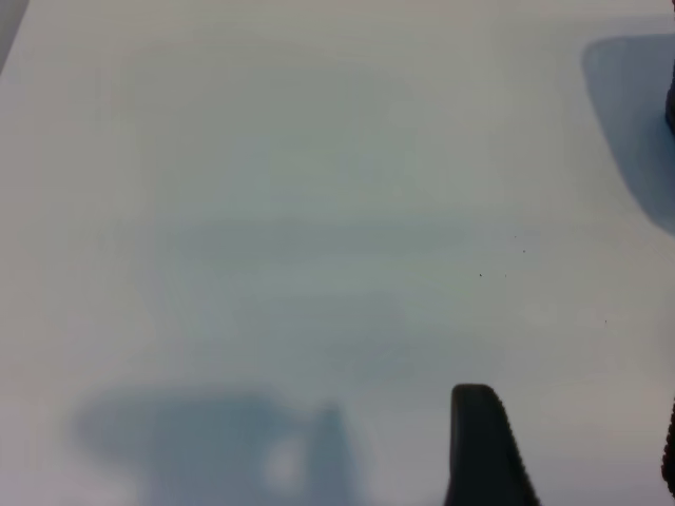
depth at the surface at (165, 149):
350 millimetres.
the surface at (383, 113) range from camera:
370 millimetres.
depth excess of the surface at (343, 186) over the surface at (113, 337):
53 millimetres.
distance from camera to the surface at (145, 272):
305 millimetres.
